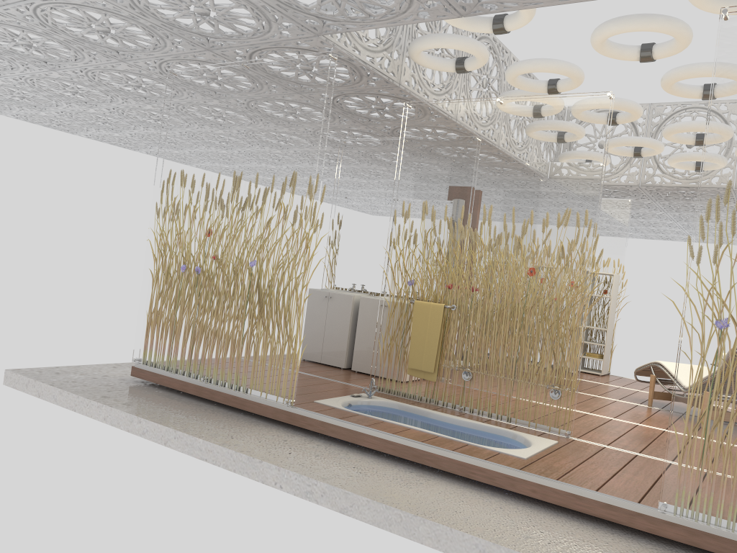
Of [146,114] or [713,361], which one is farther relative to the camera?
[146,114]

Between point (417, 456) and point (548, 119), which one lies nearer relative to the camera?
point (417, 456)

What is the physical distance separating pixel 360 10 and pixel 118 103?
4.91m

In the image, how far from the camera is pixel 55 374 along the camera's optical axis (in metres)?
5.54

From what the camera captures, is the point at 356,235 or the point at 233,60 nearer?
the point at 233,60

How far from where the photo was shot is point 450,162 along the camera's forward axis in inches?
214

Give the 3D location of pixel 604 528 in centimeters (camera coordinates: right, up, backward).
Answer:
(127, -135, -343)

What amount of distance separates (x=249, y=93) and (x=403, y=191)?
1.56 meters

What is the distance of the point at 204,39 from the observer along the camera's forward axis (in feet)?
17.4

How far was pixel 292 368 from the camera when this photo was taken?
465cm

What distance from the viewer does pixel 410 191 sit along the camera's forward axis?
18.5ft

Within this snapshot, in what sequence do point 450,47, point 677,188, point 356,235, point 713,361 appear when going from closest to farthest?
point 713,361 < point 450,47 < point 356,235 < point 677,188

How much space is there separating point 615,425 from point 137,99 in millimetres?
6420

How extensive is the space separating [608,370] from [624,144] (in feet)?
11.2

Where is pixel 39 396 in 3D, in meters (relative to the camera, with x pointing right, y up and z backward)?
(-2.67, -0.97, -5.18)

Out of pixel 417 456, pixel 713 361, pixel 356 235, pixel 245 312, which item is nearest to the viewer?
pixel 713 361

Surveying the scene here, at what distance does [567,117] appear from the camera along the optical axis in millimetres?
4926

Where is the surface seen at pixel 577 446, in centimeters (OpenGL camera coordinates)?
(149, -121, -455)

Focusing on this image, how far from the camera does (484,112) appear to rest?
531cm

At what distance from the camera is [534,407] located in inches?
194

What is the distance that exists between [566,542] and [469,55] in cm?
541

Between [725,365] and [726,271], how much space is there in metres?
0.47

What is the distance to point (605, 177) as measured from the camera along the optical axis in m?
9.67
